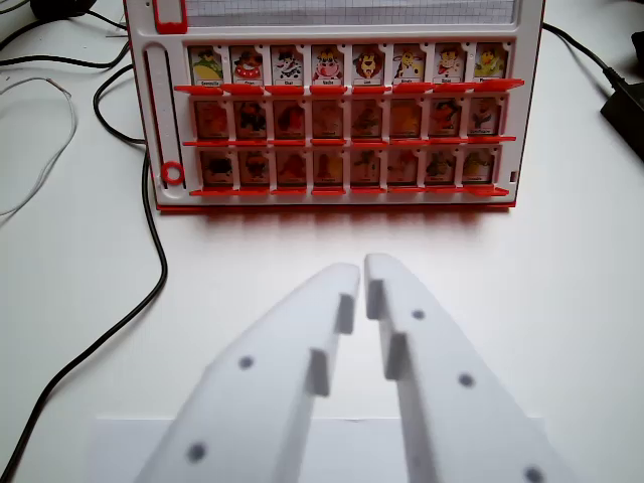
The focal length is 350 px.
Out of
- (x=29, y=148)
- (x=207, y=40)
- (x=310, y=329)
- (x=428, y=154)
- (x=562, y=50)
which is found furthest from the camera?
(x=562, y=50)

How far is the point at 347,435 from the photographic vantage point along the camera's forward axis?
221 millimetres

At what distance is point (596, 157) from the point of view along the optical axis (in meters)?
0.330

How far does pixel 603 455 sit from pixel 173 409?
27.6 cm

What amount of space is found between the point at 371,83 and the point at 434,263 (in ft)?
0.500

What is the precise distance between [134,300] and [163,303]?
2.3cm

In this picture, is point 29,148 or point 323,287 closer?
point 323,287

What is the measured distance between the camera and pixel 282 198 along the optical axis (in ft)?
0.973

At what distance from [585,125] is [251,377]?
0.418 meters

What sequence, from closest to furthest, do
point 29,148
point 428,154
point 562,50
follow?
point 428,154 → point 29,148 → point 562,50

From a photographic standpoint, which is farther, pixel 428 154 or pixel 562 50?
pixel 562 50

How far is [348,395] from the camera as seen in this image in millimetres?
234

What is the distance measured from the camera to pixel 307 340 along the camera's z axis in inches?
2.78

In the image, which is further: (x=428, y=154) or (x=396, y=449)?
(x=428, y=154)

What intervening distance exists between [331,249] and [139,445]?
185 millimetres

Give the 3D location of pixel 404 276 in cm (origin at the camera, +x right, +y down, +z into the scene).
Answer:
(2.1, 1.2, 9.4)

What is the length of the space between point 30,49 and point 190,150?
316 mm

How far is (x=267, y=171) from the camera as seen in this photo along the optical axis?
298 millimetres

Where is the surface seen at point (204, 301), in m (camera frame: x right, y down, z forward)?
(-0.093, 0.054, 0.269)

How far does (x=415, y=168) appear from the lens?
296 millimetres

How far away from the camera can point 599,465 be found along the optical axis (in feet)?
0.694

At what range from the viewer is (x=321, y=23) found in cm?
26.2

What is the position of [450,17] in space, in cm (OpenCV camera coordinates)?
(9.3, -16.0, 26.1)
